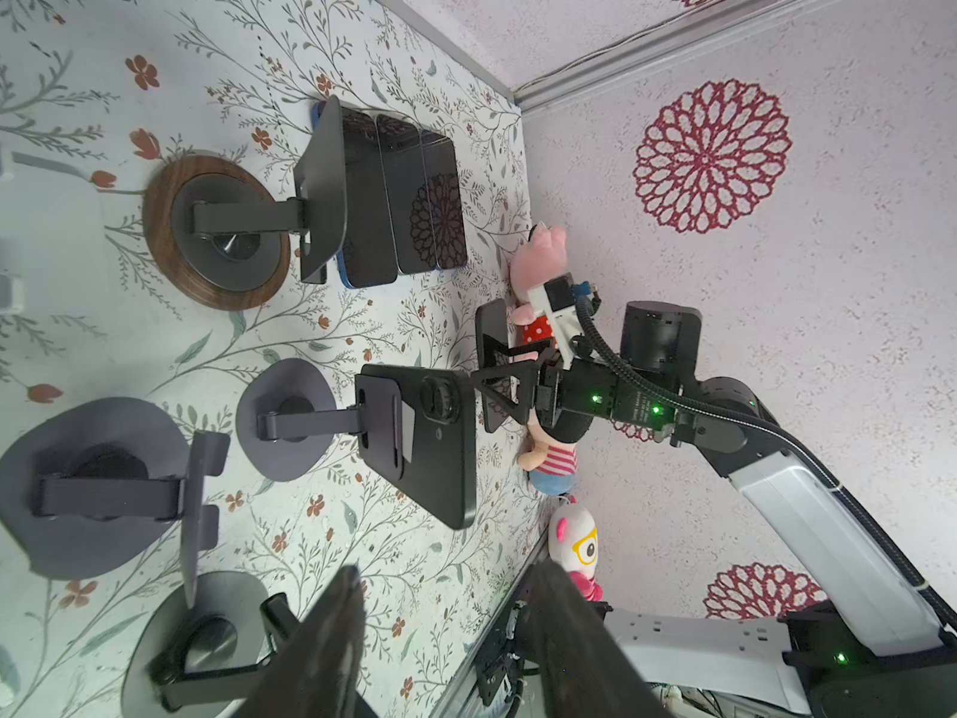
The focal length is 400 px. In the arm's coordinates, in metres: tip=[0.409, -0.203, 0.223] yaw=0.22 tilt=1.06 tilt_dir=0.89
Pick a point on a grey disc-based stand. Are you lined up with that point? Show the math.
Grey disc-based stand: pixel (261, 459)
Where the gripper would land if lowered vertically: (164, 497)
Gap right in the picture ~ 0.083 m
Gap up in the picture ~ 0.002 m
Picture right, in the arm's axes = (cos(yaw), sin(yaw)) = (cos(0.22), sin(0.22)) = (0.976, 0.218)
Picture up, in the arm's axes = (-sin(yaw), cos(yaw)) = (-0.218, 0.976)
Move = gap right * picture right + gap up * picture up = 0.083 * (0.976, 0.218) + 0.002 * (-0.218, 0.976) = (0.081, 0.020) m
Goal = tip + move = (0.409, -0.203) + (0.081, 0.020) = (0.490, -0.183) m
Distance to move = sqrt(0.081**2 + 0.020**2) = 0.083 m
Lined up (within 0.02 m)? 0.083 >= 0.02, so no
